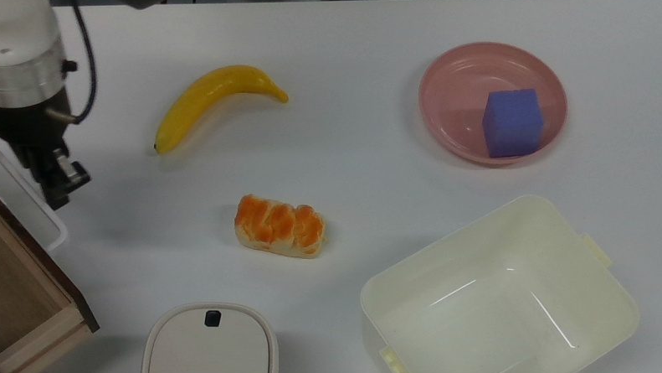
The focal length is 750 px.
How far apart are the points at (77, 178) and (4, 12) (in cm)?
19.2
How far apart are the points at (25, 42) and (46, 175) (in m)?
0.184
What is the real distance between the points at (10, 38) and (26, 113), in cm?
8.3
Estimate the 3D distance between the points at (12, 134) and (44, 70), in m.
0.082
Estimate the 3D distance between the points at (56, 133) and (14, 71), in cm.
9.2
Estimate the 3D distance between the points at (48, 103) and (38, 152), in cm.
7.1
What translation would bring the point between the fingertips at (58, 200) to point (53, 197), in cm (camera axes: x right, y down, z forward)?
0.2, -0.1, -2.1
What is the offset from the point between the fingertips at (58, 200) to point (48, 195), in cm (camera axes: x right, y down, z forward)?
-0.2, -0.3, -2.4
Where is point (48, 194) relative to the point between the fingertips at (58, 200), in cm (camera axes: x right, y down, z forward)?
0.1, -0.4, -2.9
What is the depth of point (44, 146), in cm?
69.1
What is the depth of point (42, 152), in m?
0.707
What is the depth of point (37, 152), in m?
0.717
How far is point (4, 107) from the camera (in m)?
0.651
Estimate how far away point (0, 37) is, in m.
0.577
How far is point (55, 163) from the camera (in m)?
0.708
